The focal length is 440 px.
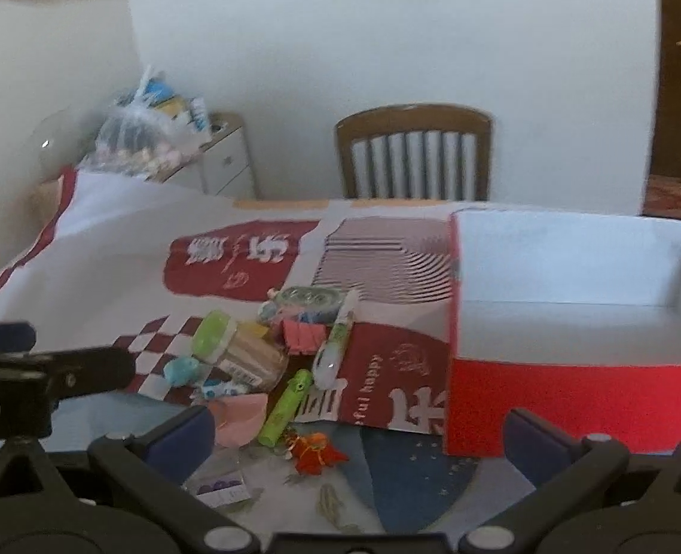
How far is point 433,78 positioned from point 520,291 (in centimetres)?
92.3

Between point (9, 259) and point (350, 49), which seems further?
point (350, 49)

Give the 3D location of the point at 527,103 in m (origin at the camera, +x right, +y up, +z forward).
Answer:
(0.527, 0.507, 1.133)

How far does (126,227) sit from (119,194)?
0.353ft

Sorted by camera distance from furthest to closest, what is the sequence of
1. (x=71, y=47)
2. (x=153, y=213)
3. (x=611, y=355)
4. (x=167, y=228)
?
(x=71, y=47)
(x=153, y=213)
(x=167, y=228)
(x=611, y=355)

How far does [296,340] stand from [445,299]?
17.6cm

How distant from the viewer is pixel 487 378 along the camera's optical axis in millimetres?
258

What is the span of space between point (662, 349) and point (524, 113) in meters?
0.981

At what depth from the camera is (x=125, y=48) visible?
1.199 metres

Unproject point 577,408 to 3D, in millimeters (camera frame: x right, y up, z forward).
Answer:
(157, -86, 257)

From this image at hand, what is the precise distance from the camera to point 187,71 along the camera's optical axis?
1.292 m

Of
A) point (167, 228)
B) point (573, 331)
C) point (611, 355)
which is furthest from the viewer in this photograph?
point (167, 228)

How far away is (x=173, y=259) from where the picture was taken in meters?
0.644

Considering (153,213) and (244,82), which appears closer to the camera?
(153,213)

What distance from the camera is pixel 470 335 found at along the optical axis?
0.425 m

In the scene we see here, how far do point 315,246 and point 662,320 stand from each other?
0.444 meters

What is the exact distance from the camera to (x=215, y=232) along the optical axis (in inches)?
27.41

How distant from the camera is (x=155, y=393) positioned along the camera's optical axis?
410 millimetres

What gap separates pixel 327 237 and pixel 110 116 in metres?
0.721

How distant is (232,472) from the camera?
32.9 centimetres

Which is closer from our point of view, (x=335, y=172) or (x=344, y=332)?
(x=344, y=332)

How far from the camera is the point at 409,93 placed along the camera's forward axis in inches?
47.25

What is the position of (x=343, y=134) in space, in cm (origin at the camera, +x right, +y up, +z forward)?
(0.6, 40.3, 122.0)
